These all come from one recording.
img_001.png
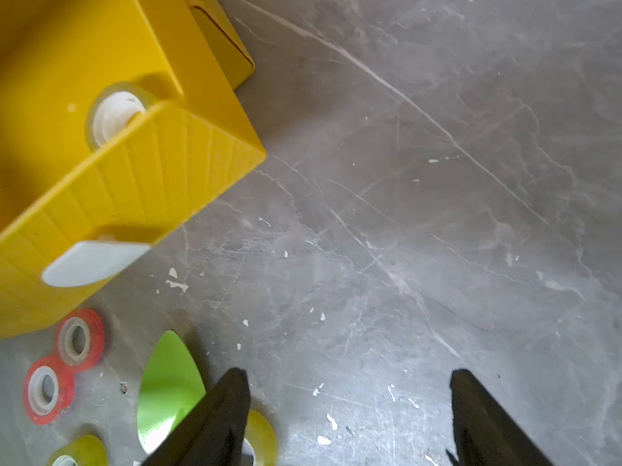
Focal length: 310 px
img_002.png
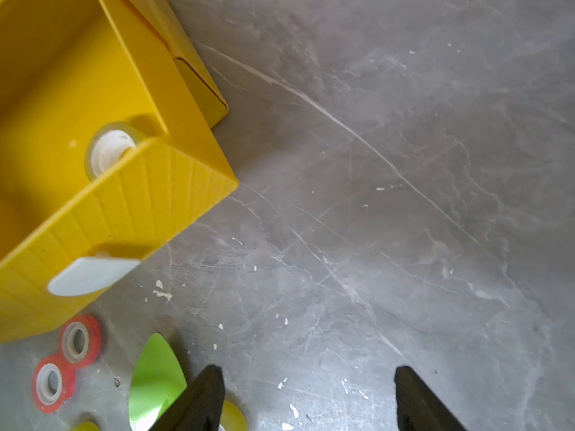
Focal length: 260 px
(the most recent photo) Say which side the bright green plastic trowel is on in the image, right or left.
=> left
